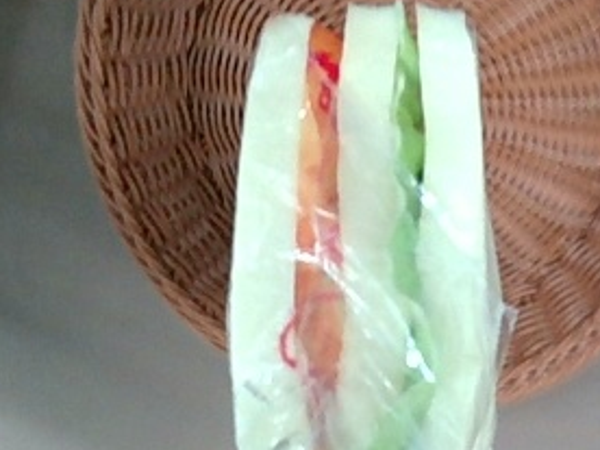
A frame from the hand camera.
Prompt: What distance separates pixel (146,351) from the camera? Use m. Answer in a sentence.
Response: Along the camera's viewing axis, pixel (146,351) is 0.519 meters out.

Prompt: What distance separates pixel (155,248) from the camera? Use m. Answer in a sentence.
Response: Along the camera's viewing axis, pixel (155,248) is 0.443 meters out.

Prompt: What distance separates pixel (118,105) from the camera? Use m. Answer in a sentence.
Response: Along the camera's viewing axis, pixel (118,105) is 0.430 meters out.

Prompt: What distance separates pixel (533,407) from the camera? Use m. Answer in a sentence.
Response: Along the camera's viewing axis, pixel (533,407) is 0.449 meters out.

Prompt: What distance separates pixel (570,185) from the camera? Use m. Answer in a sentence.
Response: Along the camera's viewing axis, pixel (570,185) is 0.400 meters out.

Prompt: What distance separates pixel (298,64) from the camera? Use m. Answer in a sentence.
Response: Along the camera's viewing axis, pixel (298,64) is 0.157 meters out.

